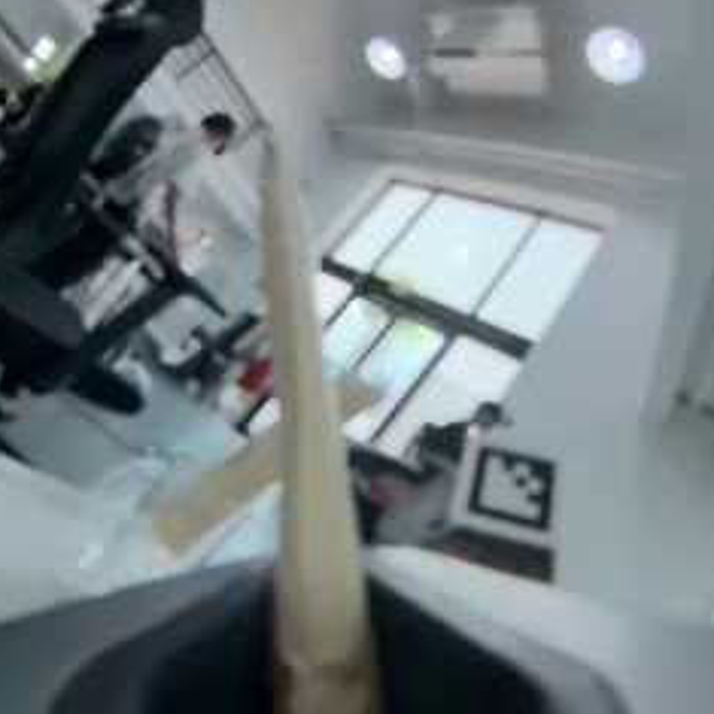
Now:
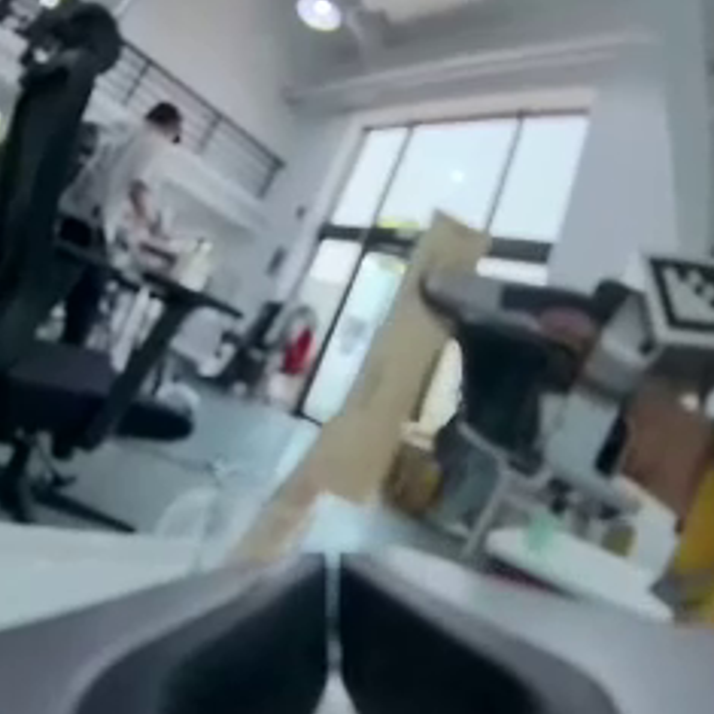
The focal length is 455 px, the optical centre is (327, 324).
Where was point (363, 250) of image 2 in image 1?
[353, 293]
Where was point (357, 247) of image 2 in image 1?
[348, 288]
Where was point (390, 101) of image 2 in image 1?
[424, 163]
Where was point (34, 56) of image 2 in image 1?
[118, 8]
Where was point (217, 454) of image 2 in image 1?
[152, 441]
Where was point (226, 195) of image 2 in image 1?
[241, 199]
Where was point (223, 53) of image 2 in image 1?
[284, 65]
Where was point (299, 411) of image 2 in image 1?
[242, 427]
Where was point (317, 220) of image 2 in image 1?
[320, 251]
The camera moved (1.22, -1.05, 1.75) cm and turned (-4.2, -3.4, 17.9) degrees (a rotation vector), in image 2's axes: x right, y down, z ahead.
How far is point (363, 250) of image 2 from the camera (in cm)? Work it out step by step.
Same point in image 1: (353, 293)
Lens distortion: small
With the camera's turn undone = (353, 293) rotated by (4.2, 3.4, -17.9) degrees = (364, 249)
Shift in x = 364 − 363 = 1 px, too small to triangulate
Estimated depth ≈ 551.5 cm
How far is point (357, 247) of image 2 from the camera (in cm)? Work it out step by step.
Same point in image 1: (348, 288)
Lens distortion: small
With the camera's turn undone = (348, 288) rotated by (4.2, 3.4, -17.9) degrees = (358, 246)
Shift in x = 358 − 357 = 1 px, too small to triangulate
Estimated depth ≈ 561.8 cm
